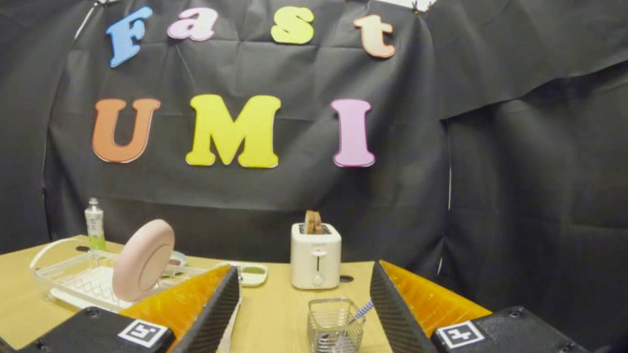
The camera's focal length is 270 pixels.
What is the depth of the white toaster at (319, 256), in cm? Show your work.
True size ≈ 12.3 cm
Opposite edges: (290, 256), (340, 256)
Size in the image = 340 - 290 = 50 px
Depth = focal length * true size / size in the image = 270 * 12.3 / 50 = 66.4 cm
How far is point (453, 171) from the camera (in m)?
1.022
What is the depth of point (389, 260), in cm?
101.4
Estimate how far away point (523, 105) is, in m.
0.626
